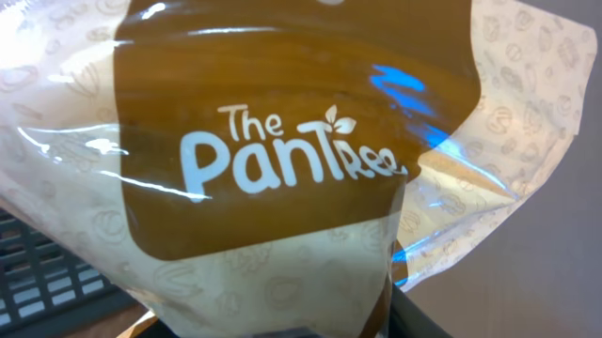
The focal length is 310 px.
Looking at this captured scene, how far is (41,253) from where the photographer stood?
415 mm

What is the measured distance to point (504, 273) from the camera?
0.21m

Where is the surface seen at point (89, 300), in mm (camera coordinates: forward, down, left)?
(461, 203, 318)

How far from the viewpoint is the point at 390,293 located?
70mm

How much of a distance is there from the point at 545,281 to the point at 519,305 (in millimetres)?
26

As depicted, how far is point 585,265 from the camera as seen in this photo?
0.17 meters

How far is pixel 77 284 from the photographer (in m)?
0.45

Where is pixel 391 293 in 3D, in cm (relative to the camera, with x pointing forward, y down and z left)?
(7.1, 2.9, -2.2)

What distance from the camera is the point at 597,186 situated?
0.523 feet

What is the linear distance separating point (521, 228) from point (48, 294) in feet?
1.86

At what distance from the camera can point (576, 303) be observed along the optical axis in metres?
0.17

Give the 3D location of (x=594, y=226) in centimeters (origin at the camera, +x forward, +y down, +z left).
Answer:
(16.3, 3.2, -16.0)

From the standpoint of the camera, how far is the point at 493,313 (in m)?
0.22

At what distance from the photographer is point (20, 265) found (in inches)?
15.85

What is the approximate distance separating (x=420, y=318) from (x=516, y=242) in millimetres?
180
